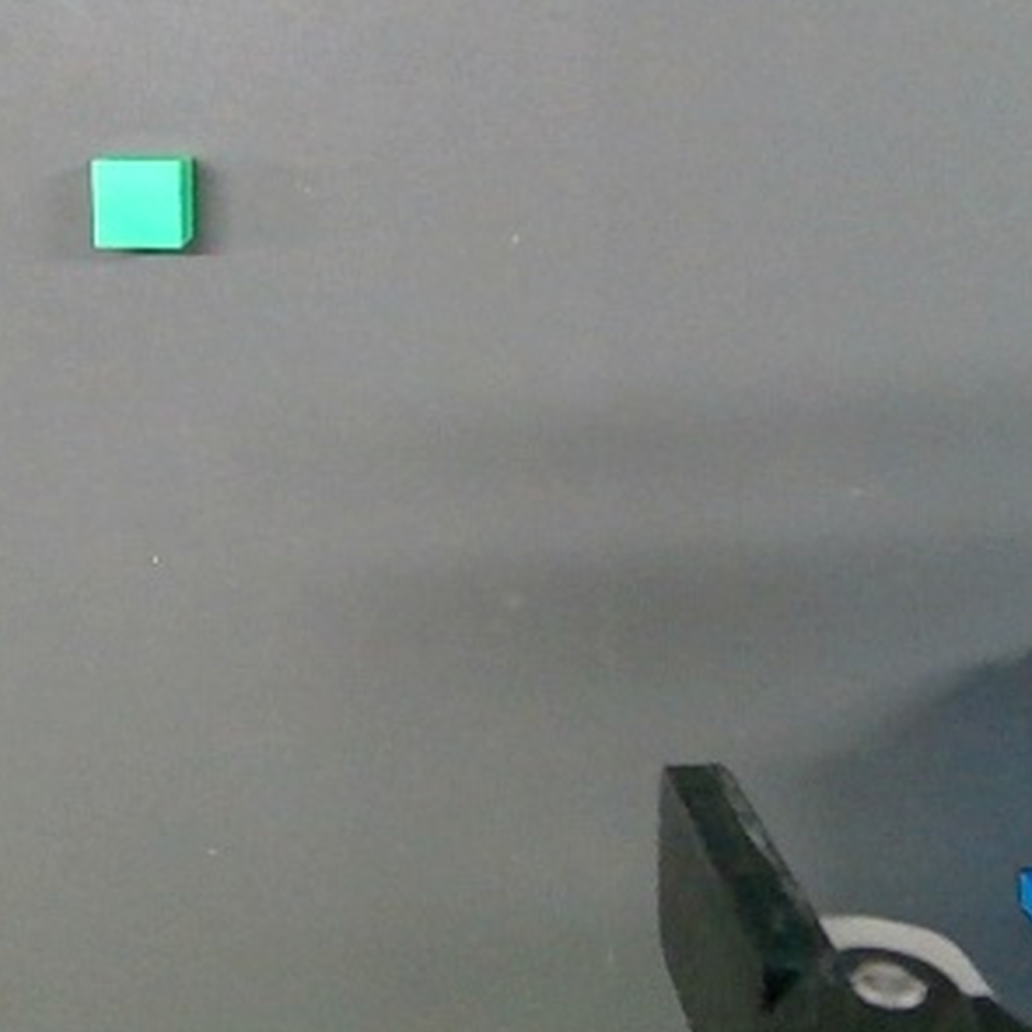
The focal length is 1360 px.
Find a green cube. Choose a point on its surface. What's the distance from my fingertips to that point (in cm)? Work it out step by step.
Where the fingertips would meet: at (268, 860), depth ≈ 16.4 cm
Green cube: at (145, 194), depth ≈ 56.0 cm
Ahead = object depth − fingertip depth = 56.0 − 16.4 = 39.6 cm
Right of the fingertips ≈ -7.6 cm
Down from the fingertips ≈ -12.5 cm
Total distance = √(ahead² + right² + down²) = √(39.6² + (-7.6)² + (-12.5)²) = 42.2 cm
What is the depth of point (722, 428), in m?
0.590
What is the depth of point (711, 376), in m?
0.586
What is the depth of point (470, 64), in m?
0.566
